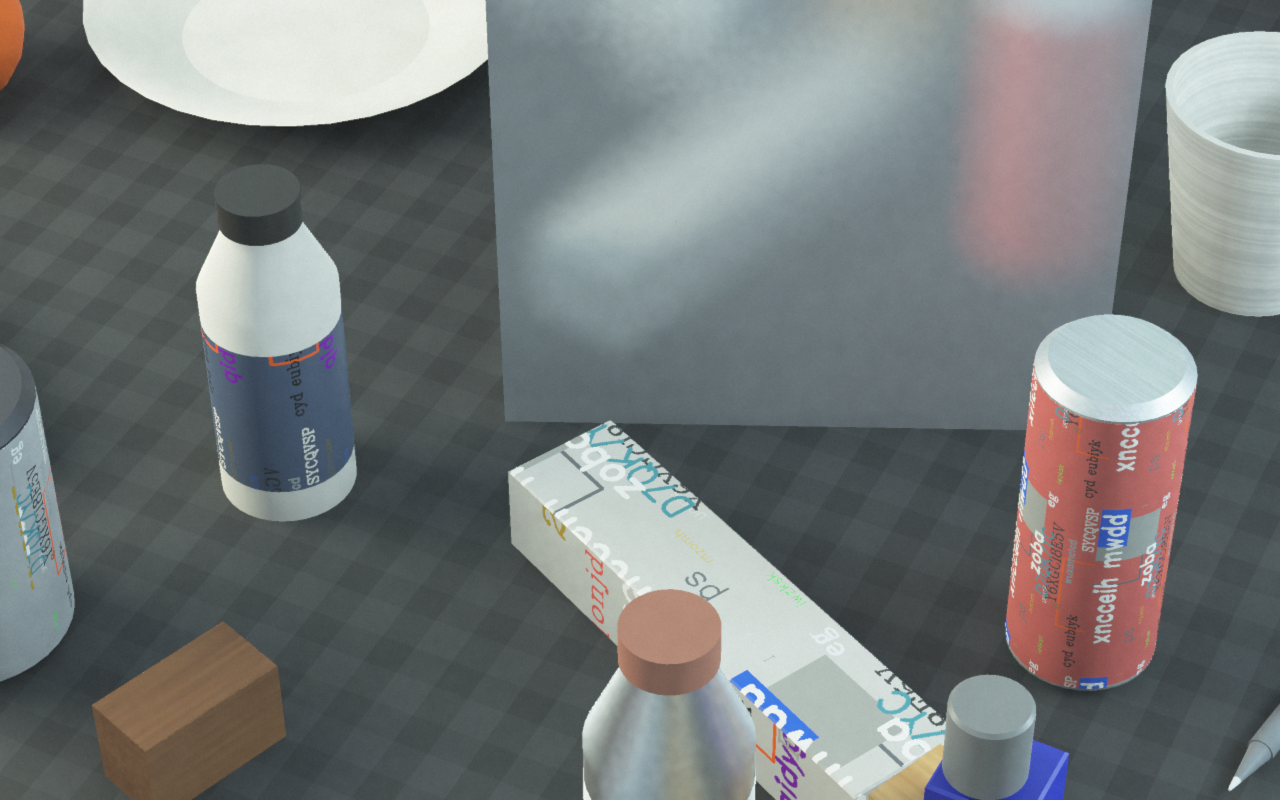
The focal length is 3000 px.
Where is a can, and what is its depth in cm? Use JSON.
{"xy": [1098, 500], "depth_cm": 98.7}
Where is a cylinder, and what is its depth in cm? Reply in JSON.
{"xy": [988, 737], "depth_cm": 85.1}
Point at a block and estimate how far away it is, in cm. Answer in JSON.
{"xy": [190, 718], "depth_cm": 99.7}
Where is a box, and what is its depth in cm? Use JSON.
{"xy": [771, 631], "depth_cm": 102.2}
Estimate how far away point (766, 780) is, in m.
1.014
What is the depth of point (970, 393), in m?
1.143
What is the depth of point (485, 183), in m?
1.272
